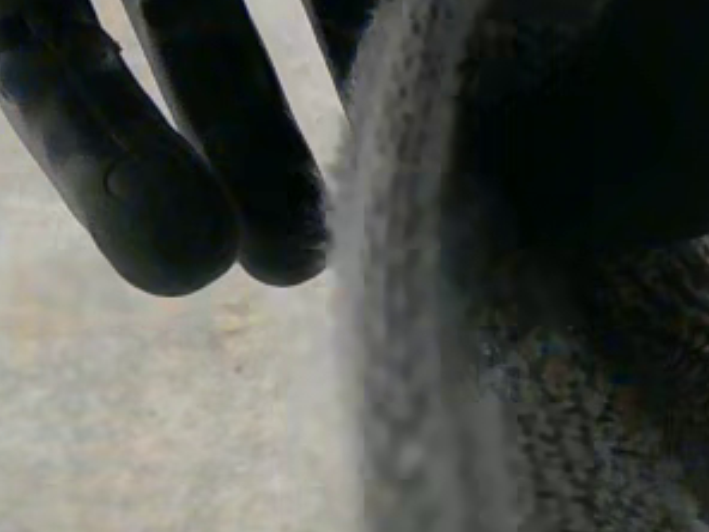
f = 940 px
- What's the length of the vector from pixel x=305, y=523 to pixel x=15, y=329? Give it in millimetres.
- around 247mm
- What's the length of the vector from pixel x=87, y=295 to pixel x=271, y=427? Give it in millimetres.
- around 162mm
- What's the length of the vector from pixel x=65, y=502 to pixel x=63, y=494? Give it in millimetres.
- around 5mm
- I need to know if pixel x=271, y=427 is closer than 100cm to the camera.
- yes
